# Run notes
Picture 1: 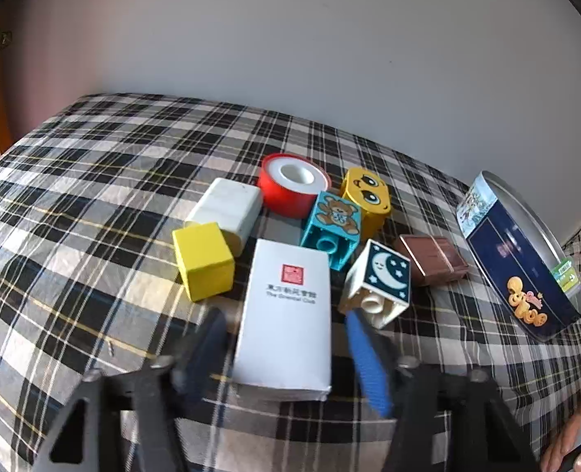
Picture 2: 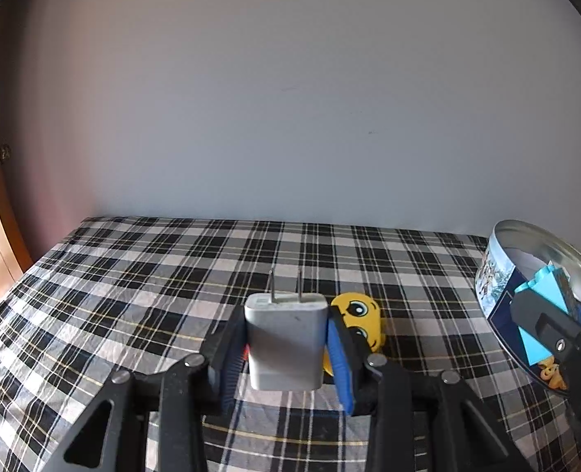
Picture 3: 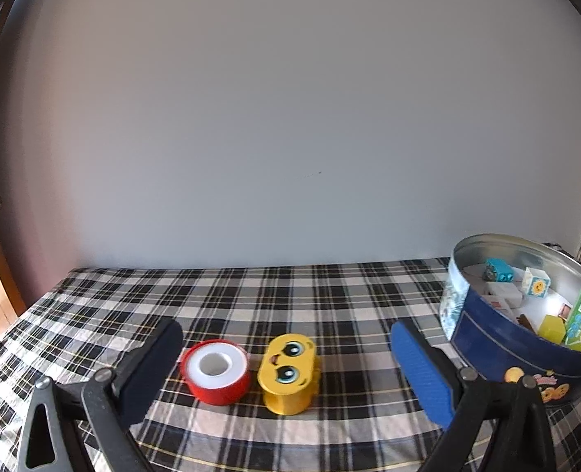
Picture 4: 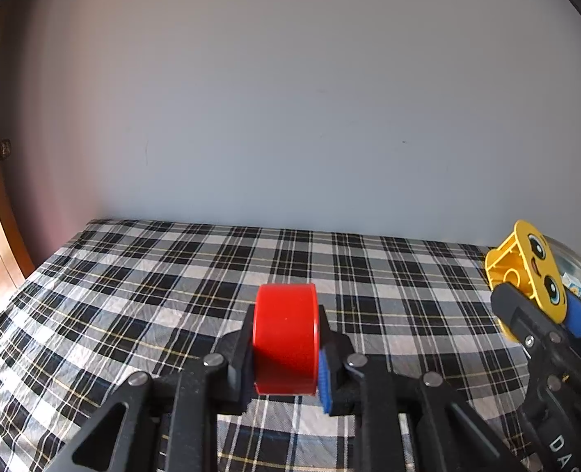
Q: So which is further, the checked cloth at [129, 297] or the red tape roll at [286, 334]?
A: The checked cloth.
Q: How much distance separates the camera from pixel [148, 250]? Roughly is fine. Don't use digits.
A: Twenty-nine centimetres.
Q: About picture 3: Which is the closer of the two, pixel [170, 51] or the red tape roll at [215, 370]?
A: The red tape roll at [215, 370].
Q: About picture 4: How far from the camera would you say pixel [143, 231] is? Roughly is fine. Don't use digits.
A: Thirty-three centimetres.
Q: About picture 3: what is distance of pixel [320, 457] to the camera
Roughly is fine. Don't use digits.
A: Eleven centimetres.
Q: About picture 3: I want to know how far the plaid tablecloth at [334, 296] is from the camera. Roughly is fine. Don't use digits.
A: Twenty-nine centimetres.
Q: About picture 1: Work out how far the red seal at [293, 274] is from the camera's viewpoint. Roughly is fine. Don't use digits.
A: Twelve centimetres.
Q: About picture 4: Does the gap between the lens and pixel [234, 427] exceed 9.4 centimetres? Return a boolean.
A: True
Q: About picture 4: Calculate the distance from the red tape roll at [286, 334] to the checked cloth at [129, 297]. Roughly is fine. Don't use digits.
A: Twenty centimetres.
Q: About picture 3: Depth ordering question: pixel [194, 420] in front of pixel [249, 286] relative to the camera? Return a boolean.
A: True
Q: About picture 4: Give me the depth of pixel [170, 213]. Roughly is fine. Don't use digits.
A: Thirty-five centimetres.
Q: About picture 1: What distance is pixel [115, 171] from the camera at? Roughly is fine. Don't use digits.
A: Eighteen centimetres.
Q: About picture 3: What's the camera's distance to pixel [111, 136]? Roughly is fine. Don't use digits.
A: Thirty-one centimetres.
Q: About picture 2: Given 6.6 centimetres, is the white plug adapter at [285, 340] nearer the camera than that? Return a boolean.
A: False
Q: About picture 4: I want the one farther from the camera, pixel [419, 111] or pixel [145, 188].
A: Pixel [145, 188].
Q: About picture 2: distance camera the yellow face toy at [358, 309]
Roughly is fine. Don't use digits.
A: Seventeen centimetres.
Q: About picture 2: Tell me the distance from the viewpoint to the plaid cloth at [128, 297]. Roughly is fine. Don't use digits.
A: Twenty-one centimetres.
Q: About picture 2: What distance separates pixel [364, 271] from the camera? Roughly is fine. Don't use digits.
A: Twenty-six centimetres.
